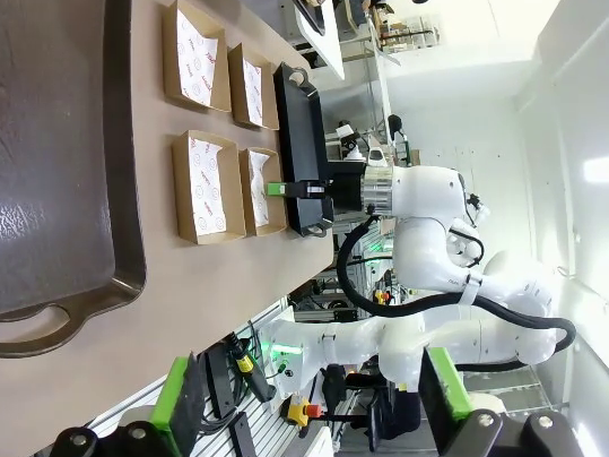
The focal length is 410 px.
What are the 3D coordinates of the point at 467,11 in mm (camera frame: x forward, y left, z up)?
(3413, -1595, 2122)

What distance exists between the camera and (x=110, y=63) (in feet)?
1.230

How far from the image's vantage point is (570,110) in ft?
8.946

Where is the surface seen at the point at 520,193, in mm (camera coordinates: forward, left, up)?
(4081, -2378, 378)

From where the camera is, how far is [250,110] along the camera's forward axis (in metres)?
0.711

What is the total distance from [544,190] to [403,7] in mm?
2329

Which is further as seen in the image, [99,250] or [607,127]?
[607,127]

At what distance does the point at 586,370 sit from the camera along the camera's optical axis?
8.541 ft

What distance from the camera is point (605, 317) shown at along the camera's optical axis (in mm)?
2350

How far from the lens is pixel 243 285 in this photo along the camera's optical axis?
2.129 ft

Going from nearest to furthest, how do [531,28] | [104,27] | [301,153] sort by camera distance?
[104,27], [301,153], [531,28]

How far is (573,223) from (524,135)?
56.64 inches

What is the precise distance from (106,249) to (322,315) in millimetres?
2279

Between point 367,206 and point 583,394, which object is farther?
point 583,394

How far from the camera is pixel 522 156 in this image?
401.1 cm

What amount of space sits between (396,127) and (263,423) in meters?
3.474

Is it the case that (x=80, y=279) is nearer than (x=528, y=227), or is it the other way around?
(x=80, y=279)

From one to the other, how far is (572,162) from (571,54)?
2.914 feet

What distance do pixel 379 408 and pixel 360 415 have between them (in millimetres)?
200

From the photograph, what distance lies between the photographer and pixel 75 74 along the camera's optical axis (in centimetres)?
33.7

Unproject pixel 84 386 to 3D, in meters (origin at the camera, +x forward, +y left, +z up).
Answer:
(0.323, 0.204, -0.146)

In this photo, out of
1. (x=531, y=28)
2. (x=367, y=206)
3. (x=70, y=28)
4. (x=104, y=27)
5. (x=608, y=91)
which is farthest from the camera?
(x=531, y=28)

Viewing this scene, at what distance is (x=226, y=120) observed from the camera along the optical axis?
641 millimetres
